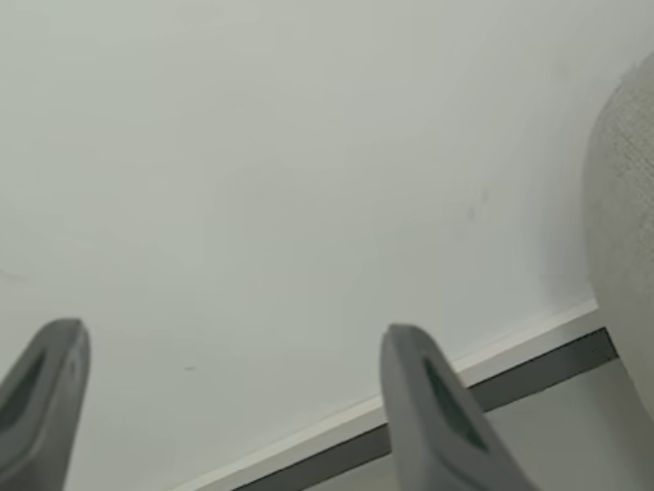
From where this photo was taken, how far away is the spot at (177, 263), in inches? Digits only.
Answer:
24.7
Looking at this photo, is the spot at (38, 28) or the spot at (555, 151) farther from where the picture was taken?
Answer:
spot at (555, 151)
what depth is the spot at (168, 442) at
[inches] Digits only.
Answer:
28.7
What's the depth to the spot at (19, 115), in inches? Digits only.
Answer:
21.6
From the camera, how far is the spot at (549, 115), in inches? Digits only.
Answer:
23.4
